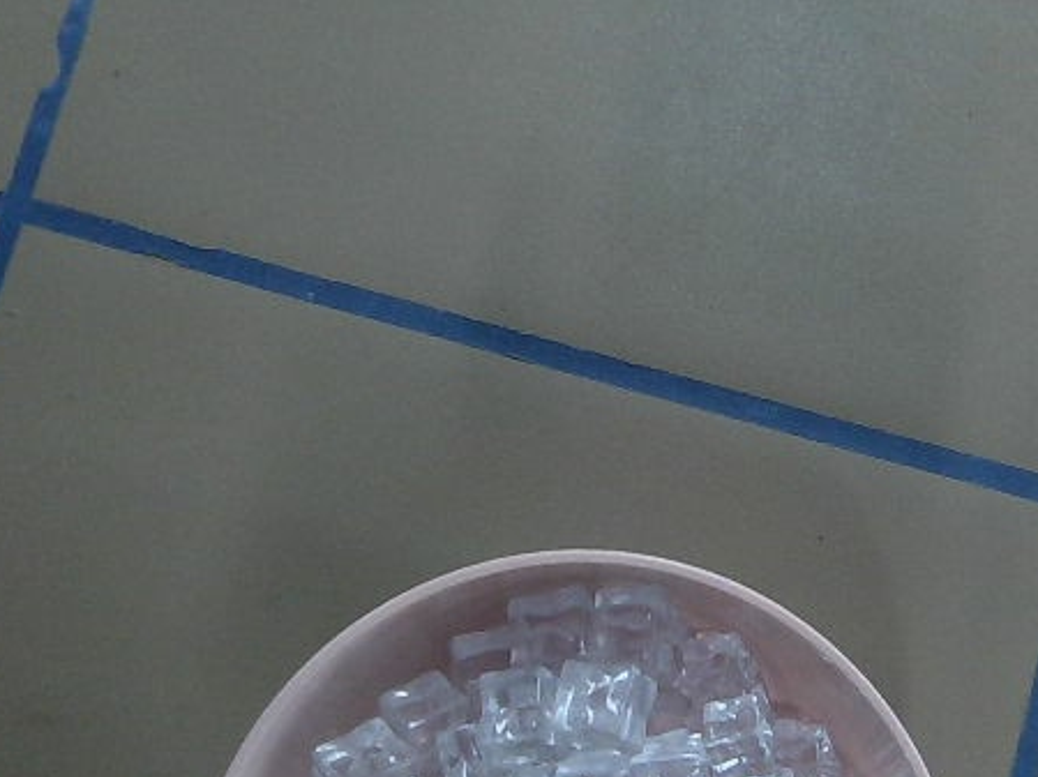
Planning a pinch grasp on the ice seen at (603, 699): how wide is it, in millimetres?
The ice seen at (603, 699): about 28 millimetres.
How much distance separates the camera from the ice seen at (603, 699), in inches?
12 inches from the camera.
